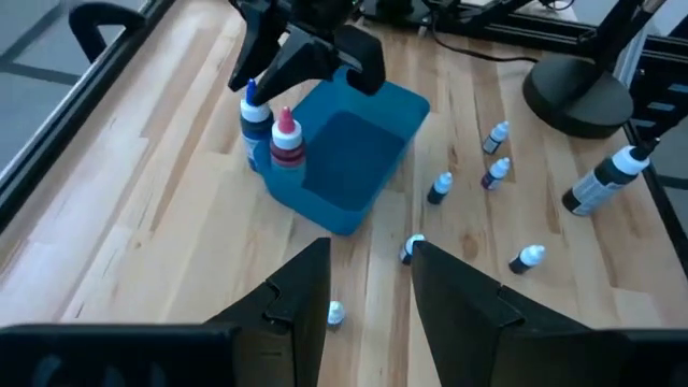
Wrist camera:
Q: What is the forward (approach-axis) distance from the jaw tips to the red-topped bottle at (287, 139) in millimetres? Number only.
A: 216
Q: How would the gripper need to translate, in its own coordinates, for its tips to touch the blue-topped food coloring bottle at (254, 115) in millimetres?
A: left: 98, up: 15, forward: 239
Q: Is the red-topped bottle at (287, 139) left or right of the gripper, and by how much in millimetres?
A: left: 64
